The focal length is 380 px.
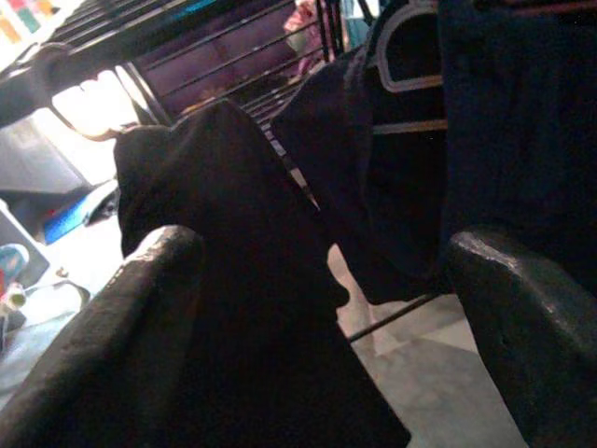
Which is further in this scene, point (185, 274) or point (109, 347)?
point (185, 274)

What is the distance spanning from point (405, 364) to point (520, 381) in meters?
0.855

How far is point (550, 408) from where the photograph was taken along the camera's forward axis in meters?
0.066

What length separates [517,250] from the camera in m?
0.078

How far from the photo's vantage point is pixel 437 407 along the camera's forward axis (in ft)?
2.592

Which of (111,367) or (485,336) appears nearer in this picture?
(111,367)

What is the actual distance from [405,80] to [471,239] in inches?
8.75

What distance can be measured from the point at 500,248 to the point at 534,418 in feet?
0.106

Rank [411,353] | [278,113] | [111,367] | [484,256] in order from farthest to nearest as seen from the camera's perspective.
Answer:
[411,353], [278,113], [484,256], [111,367]

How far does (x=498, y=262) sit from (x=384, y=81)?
0.240 meters

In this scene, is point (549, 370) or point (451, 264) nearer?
point (549, 370)

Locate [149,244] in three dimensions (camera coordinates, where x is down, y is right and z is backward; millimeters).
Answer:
(4, -33, -83)

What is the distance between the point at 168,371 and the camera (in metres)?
0.074

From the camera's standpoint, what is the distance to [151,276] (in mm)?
72

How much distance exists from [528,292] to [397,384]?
0.857 meters

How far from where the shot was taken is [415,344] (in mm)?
875

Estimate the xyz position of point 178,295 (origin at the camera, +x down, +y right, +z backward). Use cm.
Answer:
(1.5, -2.6, -7.9)

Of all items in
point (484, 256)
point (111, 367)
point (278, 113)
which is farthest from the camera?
point (278, 113)

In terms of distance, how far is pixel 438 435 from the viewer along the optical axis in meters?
0.758

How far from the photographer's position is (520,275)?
71mm

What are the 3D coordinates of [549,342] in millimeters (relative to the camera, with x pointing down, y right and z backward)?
(20, 42, -64)

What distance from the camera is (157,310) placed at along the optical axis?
70 millimetres
